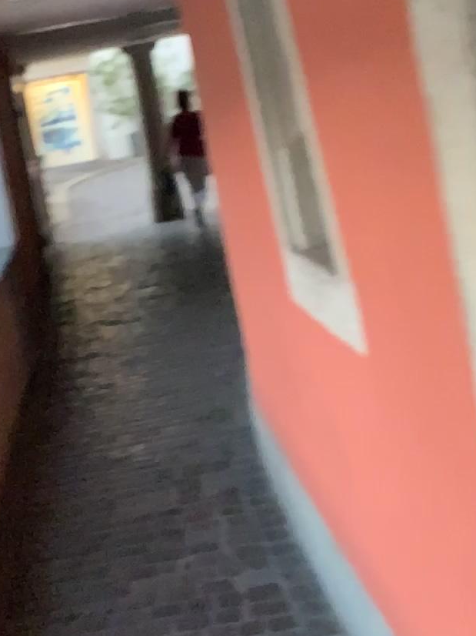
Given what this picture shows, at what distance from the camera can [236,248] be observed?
3.53 metres

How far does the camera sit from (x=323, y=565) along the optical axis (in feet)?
10.1

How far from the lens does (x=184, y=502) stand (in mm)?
4239

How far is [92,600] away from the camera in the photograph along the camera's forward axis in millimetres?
3572

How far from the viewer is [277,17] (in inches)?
110

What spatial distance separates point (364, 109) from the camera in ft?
6.45

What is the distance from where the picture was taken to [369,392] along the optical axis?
7.63ft

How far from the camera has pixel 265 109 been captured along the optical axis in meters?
3.17

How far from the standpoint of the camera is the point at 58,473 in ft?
15.5
